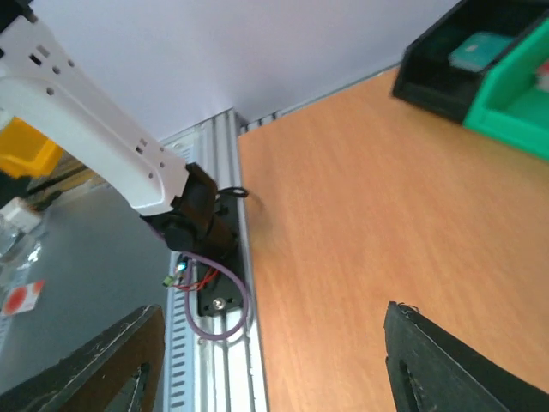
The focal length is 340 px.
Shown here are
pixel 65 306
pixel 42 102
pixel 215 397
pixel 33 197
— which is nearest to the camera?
pixel 42 102

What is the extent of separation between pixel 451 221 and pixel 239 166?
339 mm

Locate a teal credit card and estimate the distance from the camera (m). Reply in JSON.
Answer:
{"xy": [476, 51], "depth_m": 0.486}

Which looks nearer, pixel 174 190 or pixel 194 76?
pixel 174 190

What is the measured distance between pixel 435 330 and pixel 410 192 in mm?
382

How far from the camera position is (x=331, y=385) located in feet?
1.12

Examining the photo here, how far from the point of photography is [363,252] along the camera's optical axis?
0.41 meters

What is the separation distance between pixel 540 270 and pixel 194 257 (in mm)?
383

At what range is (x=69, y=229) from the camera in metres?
0.68

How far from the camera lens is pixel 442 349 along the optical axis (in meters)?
0.07

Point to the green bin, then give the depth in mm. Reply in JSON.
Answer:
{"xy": [515, 106], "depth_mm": 430}

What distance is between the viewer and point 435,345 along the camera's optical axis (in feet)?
0.22

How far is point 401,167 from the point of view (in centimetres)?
45.3

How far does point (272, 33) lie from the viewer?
577 millimetres

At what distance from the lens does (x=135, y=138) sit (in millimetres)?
323

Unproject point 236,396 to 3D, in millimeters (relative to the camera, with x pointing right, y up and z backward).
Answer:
(-40, -215, -372)

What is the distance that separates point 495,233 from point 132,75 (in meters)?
0.60

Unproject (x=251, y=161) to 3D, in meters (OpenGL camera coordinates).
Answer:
(-0.035, 0.071, -0.579)

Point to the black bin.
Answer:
(429, 81)
